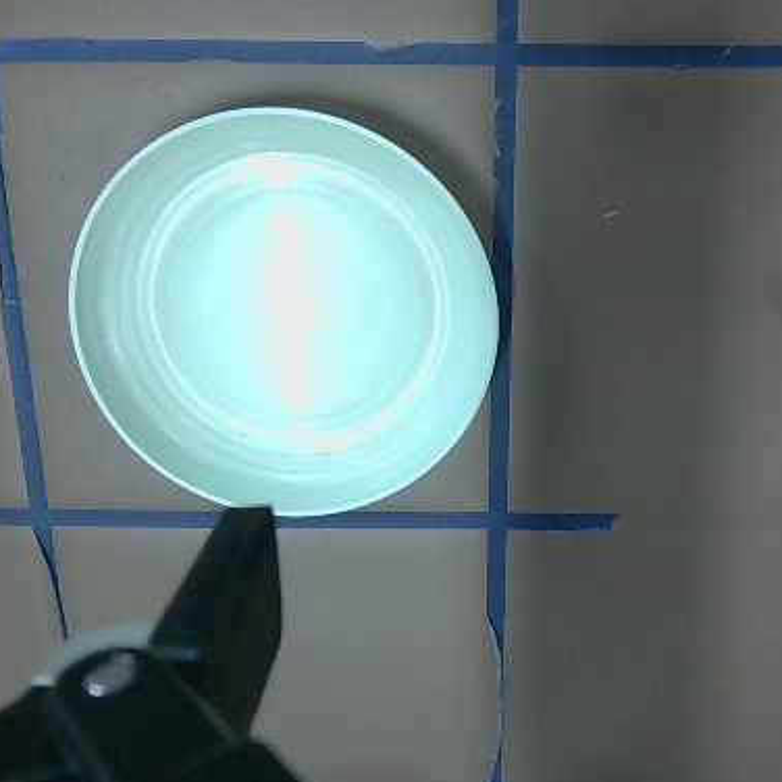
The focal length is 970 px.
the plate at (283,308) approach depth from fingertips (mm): 304
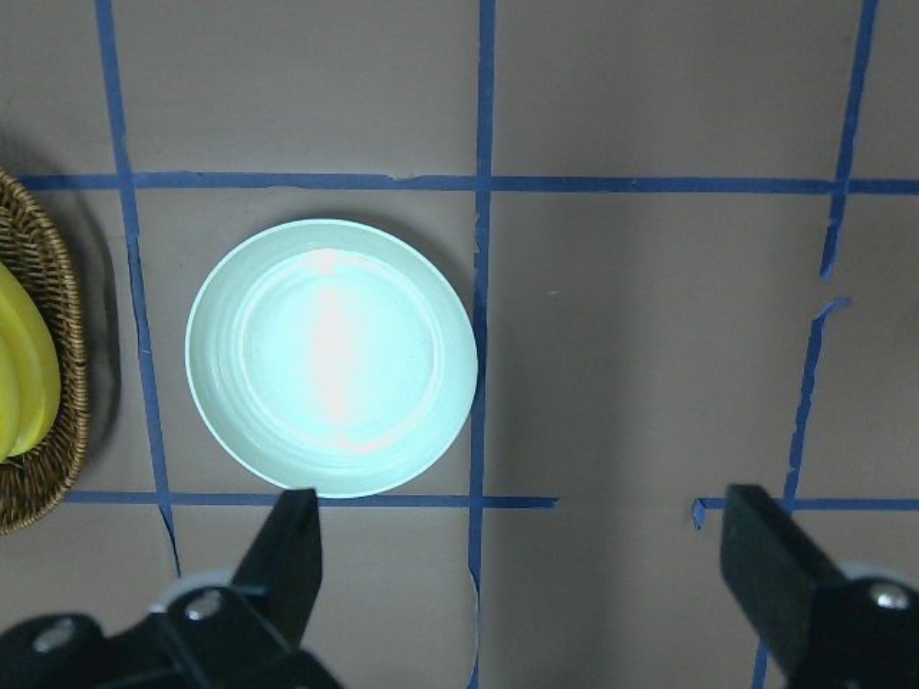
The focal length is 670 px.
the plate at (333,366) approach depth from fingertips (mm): 310
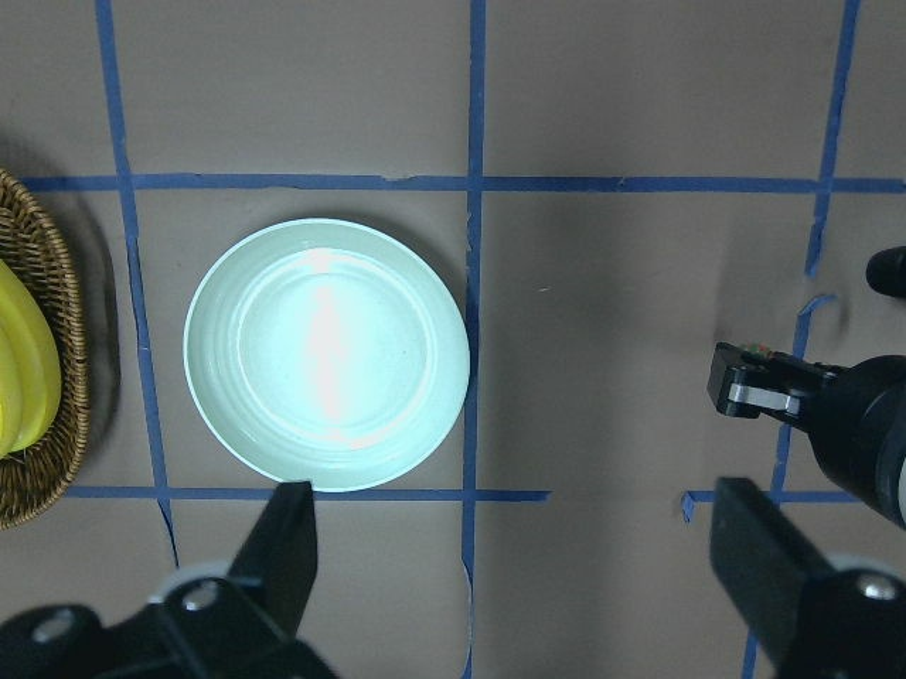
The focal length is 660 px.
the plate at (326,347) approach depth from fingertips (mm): 312
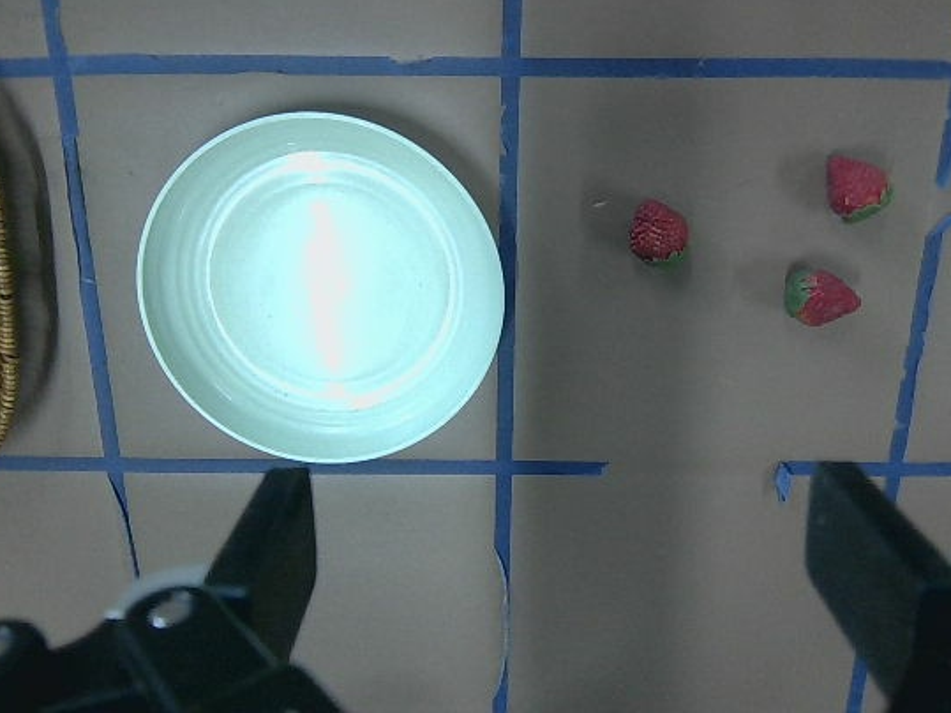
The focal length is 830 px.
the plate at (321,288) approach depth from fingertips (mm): 301
